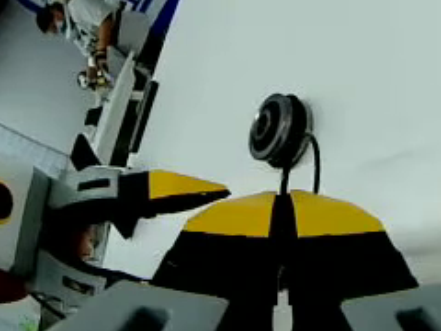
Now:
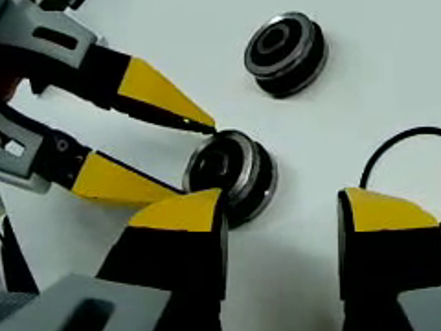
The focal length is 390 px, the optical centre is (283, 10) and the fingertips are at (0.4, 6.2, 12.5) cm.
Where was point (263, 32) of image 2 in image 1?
[256, 122]
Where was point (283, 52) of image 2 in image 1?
[272, 132]
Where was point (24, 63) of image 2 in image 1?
[82, 214]
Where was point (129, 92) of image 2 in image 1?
[157, 194]
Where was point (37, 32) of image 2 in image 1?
[80, 187]
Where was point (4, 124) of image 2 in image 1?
[78, 275]
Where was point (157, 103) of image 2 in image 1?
[178, 192]
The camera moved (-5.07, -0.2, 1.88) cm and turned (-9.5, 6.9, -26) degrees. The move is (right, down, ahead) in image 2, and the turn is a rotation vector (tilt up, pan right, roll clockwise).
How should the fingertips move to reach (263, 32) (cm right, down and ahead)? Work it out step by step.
Match in image 1: (256, 122)
Lens distortion: small
Corrected for the turn = (256, 122) rotated by (9.5, -6.9, 26) degrees = (179, 25)
Parallax in x = 179 − 263 = -84 px
Pixels from centre = 179 − 283 = -104 px
Depth = (focal length × move right − pixels from centre × move ahead) / parallax = (390 × (-5.07) − (-104) × 1.88) / (-84) = (-1977.3 − (-195.52)) / (-84) = -1781.78 / (-84) = 21.2 cm
Right of the camera = (x − centre x) × depth / focal length = (263 − 283) × 21.2 / 390 = -1.1 cm
Down from the camera = (y − centre y) × depth / focal length = (32 − 10) × 21.2 / 390 = 1.2 cm
Offset = (right, down, depth) − fingertips = (-1.1, 1.2, 21.2) − (0.4, 6.2, 12.5) = (-1.5, -5.0, 8.7) cm
Is that point where the fingertips would close? no
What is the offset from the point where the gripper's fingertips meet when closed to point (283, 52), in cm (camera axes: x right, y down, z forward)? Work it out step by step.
Match in image 1: (272, 132)
Lens distortion: small
Corrected for the turn = (272, 132) rotated by (9.5, -6.9, 26) degrees = (190, 40)
Parallax in x = 190 − 283 = -93 px
Pixels from centre = 190 − 283 = -93 px
Depth = (focal length × move right − pixels from centre × move ahead) / parallax = (390 × (-5.07) − (-93) × 1.88) / (-93) = (-1977.3 − (-174.84)) / (-93) = -1802.46 / (-93) = 19.4 cm
Right of the camera = (x − centre x) × depth / focal length = (283 − 283) × 19.4 / 390 = 0.0 cm
Down from the camera = (y − centre y) × depth / focal length = (52 − 10) × 19.4 / 390 = 2.1 cm
Offset = (right, down, depth) − fingertips = (0.0, 2.1, 19.4) − (0.4, 6.2, 12.5) = (-0.4, -4.1, 6.9) cm
Is that point where the fingertips would close? no
